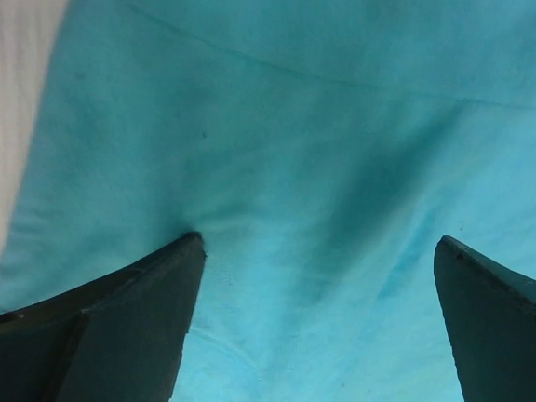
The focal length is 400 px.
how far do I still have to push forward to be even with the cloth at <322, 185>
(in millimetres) Roughly 18 mm
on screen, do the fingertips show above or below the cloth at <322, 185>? Below
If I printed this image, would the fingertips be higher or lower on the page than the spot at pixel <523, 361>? Higher
